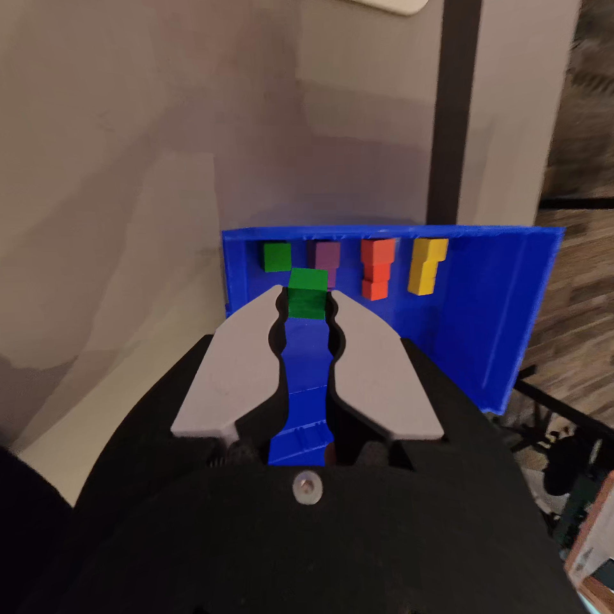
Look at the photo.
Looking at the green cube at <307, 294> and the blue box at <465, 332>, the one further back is the blue box.
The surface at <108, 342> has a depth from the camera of 22.8 cm.
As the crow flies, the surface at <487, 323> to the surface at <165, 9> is 39.7 cm.
